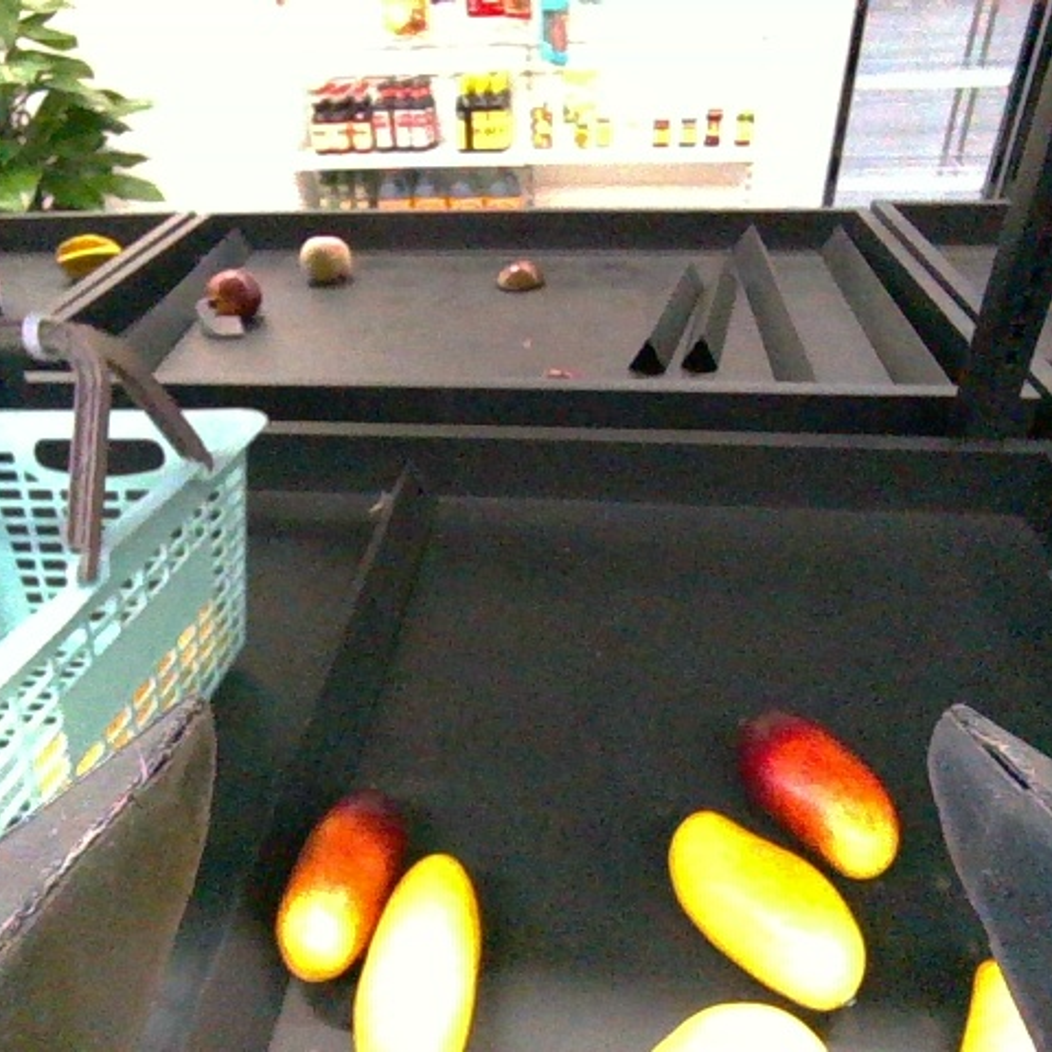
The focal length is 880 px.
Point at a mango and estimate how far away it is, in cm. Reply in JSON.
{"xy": [755, 897], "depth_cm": 46.5}
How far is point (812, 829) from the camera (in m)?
0.514
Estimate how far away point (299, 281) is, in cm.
152.1
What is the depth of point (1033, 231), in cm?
74.7
